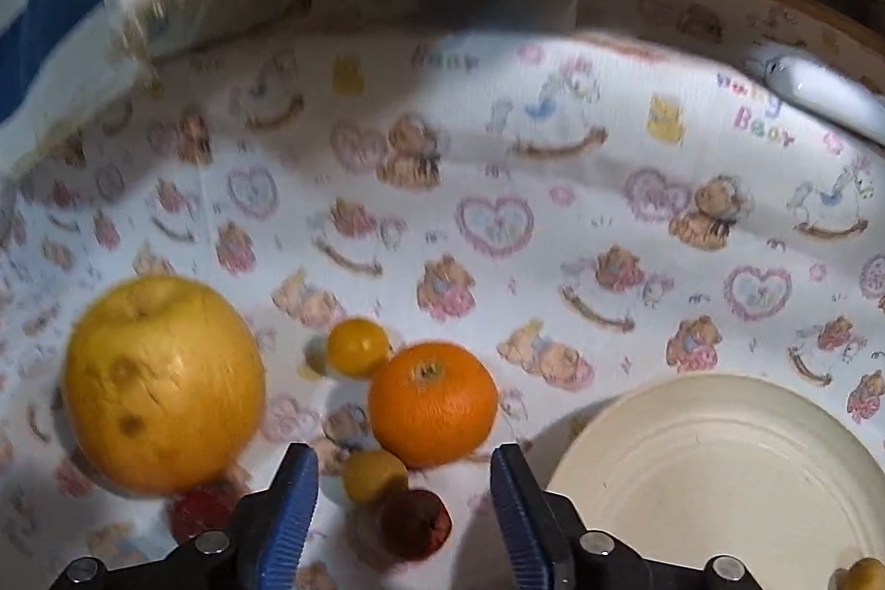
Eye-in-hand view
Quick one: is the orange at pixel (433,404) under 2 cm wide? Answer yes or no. no
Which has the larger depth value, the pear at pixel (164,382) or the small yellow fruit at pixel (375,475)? the small yellow fruit
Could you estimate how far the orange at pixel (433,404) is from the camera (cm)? 16.0 cm
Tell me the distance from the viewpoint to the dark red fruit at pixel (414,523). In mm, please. 143 mm
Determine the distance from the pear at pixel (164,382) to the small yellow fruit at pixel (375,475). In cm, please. 8.1 cm
